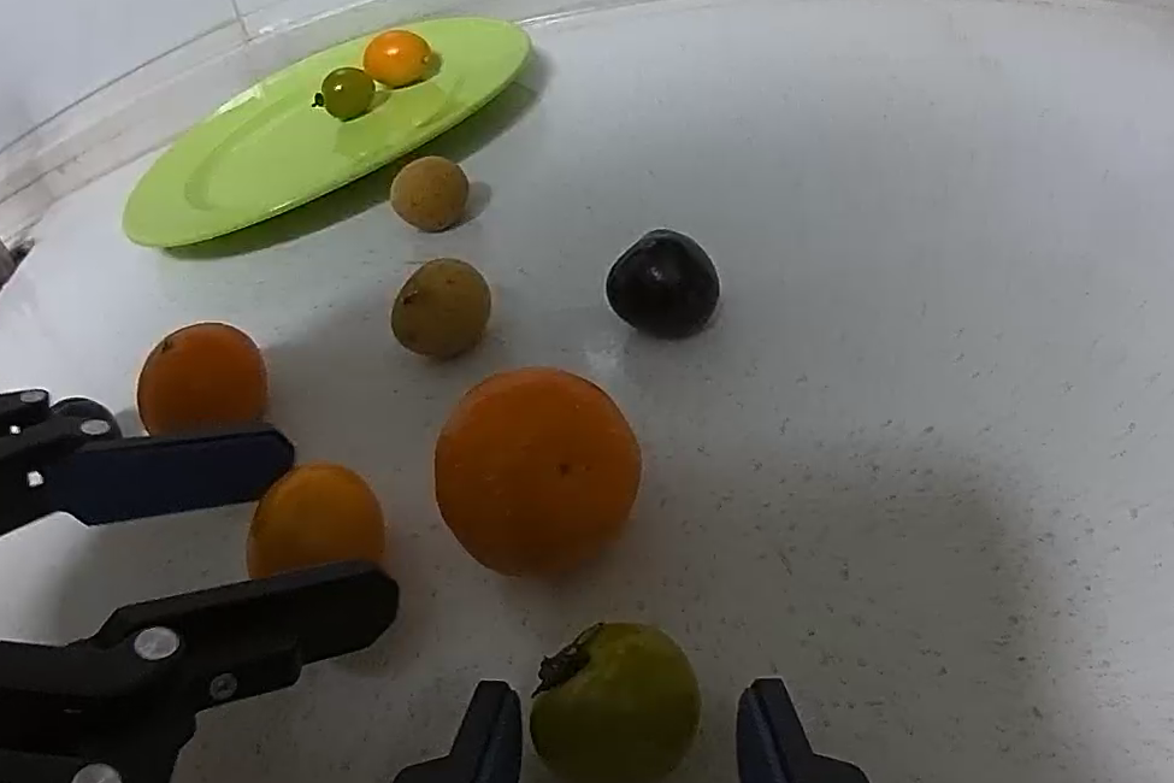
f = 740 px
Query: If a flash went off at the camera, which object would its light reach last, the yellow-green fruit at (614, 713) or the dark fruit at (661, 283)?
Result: the dark fruit
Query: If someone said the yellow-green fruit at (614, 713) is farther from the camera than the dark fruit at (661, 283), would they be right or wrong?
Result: wrong
